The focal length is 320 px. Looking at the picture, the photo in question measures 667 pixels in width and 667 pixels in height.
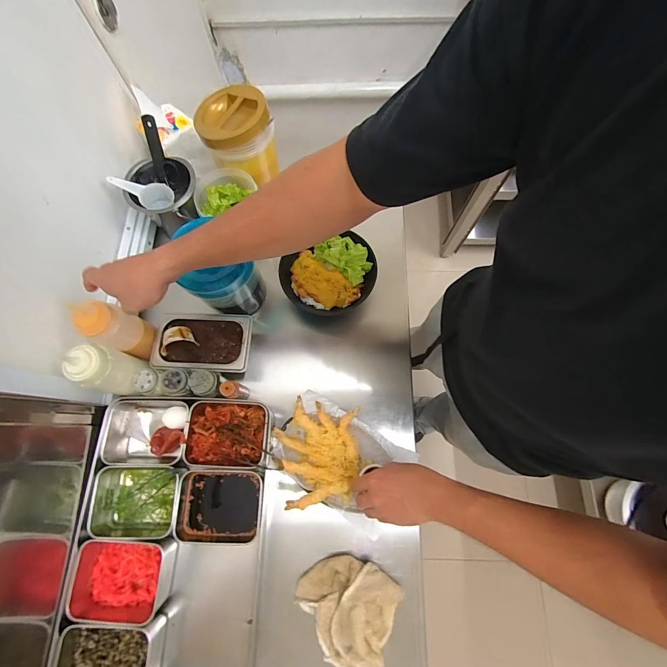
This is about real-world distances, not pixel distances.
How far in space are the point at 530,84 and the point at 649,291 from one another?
0.143 meters

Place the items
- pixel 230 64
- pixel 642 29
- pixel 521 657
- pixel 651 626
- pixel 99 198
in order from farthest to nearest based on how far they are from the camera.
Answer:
pixel 521 657, pixel 230 64, pixel 99 198, pixel 651 626, pixel 642 29

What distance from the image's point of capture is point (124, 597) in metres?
0.497

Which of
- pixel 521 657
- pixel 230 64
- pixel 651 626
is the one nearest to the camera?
pixel 651 626

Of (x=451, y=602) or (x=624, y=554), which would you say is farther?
(x=451, y=602)

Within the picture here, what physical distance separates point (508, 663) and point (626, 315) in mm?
1919

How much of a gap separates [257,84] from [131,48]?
432 millimetres

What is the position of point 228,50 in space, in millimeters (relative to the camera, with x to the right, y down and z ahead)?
(-382, -1028, 1170)

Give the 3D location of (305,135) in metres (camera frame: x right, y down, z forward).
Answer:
(-0.123, -0.878, 1.423)

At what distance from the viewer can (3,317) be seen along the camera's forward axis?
463mm

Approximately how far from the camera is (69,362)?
1.459 feet

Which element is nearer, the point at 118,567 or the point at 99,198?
the point at 118,567

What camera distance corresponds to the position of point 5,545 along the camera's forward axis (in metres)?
0.507

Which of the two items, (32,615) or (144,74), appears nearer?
(32,615)

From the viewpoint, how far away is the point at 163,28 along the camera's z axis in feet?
3.632

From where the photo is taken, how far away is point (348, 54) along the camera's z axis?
1.163 metres

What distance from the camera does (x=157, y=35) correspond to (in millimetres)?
1119

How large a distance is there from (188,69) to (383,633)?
1824 mm

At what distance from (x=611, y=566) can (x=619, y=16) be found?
0.402 m

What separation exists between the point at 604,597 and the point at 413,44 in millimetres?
1527

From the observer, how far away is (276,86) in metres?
1.278

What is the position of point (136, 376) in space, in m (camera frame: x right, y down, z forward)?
(-0.314, 0.069, 0.514)

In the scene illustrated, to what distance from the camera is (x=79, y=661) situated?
47.2 cm
